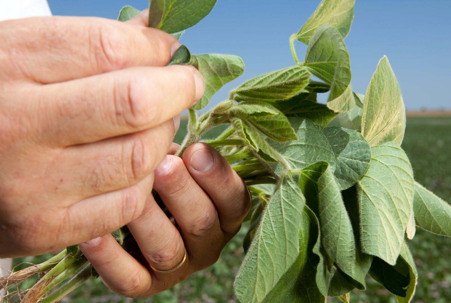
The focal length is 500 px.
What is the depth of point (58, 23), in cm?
17.1
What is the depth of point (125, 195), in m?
0.190
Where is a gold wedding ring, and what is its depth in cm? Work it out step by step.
Location: (171, 269)
Endpoints: (155, 272), (186, 260)
Span in the image = √((186 − 155)² + (272 − 260)²) = 33 px
Actual span ≈ 1.9 cm
Distance from the camera = focal length × actual span / span in the image = 500 × 1.9 / 33 = 28.8 cm
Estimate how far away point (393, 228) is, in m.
0.214
